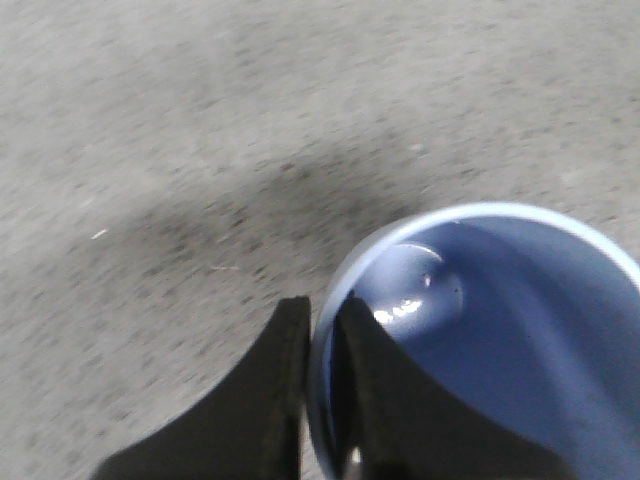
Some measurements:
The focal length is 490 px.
Estimate the distance from the camera to point (282, 285).
=> The camera depth at point (282, 285) is 21.7 centimeters.
Looking at this photo, what's the depth of point (109, 122)?
=> From the lens, point (109, 122) is about 21.4 centimeters away.
Does point (540, 235) appear closer to the camera than point (132, 389) in this picture? (yes/no)
=> yes
Along the viewing direction, how far away is point (355, 346)?
=> Point (355, 346) has a depth from the camera of 9.2 centimeters.
quick q: point (388, 17) under 30 centimeters from the cam? (yes/no)
=> yes
